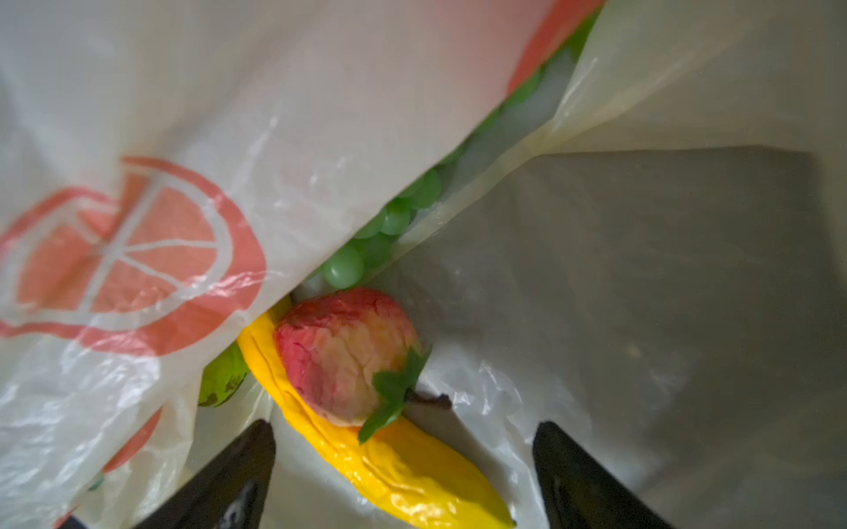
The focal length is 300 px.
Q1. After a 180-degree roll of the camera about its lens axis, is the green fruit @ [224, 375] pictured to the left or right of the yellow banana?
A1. right

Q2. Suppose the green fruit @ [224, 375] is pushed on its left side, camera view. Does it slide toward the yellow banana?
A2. yes

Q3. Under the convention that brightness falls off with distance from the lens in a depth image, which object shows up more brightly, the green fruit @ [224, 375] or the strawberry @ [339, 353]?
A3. the strawberry

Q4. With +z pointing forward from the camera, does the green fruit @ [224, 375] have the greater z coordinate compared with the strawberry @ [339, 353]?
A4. yes

